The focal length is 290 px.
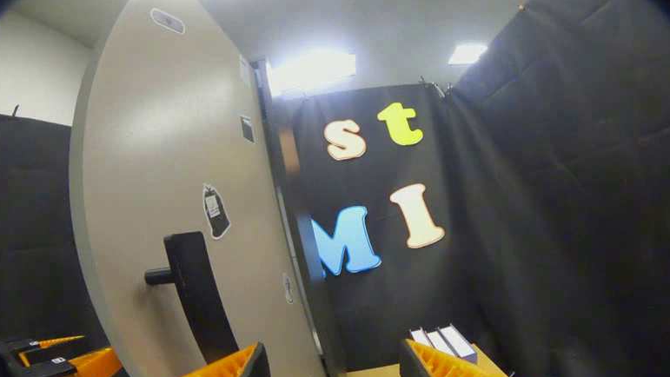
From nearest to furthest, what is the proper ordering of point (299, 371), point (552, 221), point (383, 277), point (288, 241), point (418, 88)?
point (299, 371)
point (288, 241)
point (552, 221)
point (383, 277)
point (418, 88)

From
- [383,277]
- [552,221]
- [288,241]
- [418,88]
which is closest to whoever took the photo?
[288,241]

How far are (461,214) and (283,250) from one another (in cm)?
88.2

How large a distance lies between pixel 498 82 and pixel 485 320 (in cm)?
106.0

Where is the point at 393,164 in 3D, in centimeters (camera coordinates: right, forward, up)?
(26.2, 123.3, 12.5)

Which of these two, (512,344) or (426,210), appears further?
(426,210)

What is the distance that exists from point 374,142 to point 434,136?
0.972 feet

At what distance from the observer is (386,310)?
0.932 meters

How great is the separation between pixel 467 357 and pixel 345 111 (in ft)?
4.327

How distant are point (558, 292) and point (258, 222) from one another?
0.889 meters

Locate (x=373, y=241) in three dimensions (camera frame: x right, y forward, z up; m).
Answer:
(0.152, 1.069, -0.233)

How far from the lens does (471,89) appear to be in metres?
1.082

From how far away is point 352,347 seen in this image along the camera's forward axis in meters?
0.881

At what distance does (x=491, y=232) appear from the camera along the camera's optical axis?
0.921 m

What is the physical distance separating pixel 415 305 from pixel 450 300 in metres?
0.140

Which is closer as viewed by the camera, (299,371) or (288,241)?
(299,371)

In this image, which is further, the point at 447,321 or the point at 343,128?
the point at 343,128

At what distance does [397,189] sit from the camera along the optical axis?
1.166m

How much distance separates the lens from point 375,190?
118.0cm

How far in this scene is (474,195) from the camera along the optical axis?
1.030 metres

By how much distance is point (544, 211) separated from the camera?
0.721m

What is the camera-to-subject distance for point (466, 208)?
1.040 meters

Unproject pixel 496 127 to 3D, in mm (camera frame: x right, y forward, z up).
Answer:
(636, 949, 294)
